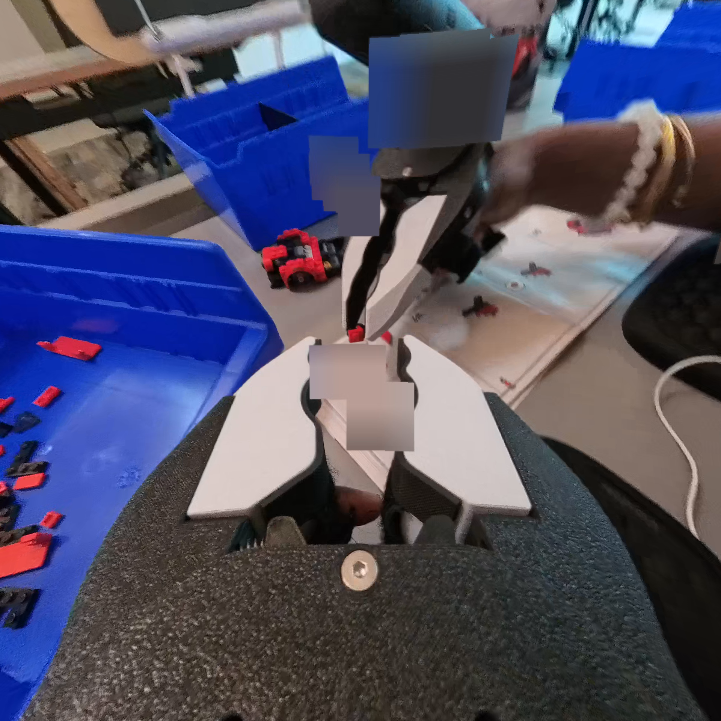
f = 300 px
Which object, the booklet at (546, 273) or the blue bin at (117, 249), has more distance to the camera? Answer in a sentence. Of the booklet at (546, 273) and the blue bin at (117, 249), the camera is farther from the booklet.
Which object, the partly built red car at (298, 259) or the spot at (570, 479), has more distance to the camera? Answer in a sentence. Of the partly built red car at (298, 259) and the spot at (570, 479), the camera is farther from the partly built red car at (298, 259).
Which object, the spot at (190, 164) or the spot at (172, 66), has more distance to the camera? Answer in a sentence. Of the spot at (190, 164) and the spot at (172, 66), the camera is farther from the spot at (172, 66).
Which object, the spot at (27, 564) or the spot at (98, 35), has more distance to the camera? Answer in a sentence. Of the spot at (27, 564) and the spot at (98, 35), the camera is farther from the spot at (98, 35).
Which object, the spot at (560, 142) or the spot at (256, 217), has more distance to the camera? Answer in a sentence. Of the spot at (560, 142) and the spot at (256, 217), the camera is farther from the spot at (256, 217).
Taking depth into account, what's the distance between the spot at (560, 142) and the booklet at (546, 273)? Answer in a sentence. As the crow flies, the spot at (560, 142) to the booklet at (546, 273) is 4.3 in.
